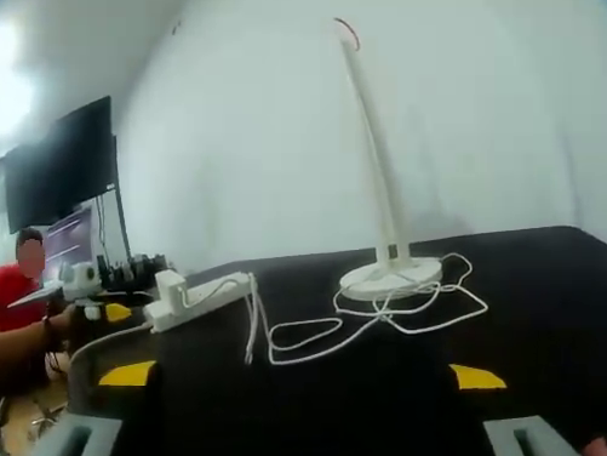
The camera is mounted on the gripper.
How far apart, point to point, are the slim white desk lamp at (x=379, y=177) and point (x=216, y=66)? My estimate is 1.047 metres.
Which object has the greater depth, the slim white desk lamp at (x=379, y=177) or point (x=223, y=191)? My answer is point (x=223, y=191).
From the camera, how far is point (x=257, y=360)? Point (x=257, y=360) sits about 0.202 metres away.
